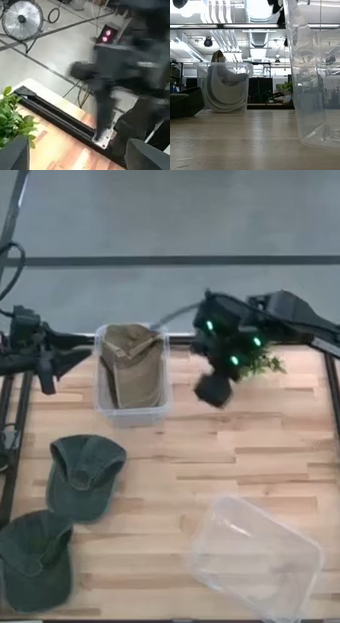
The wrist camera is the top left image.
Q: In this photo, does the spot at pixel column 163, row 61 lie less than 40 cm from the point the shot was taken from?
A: yes
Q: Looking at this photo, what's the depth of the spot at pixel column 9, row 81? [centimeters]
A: 252.1 cm
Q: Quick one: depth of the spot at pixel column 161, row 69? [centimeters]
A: 32.5 cm
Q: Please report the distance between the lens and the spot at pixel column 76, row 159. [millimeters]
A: 721 mm
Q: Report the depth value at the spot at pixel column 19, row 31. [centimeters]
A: 327.9 cm
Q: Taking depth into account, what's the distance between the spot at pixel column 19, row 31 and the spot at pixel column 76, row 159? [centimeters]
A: 282.7 cm
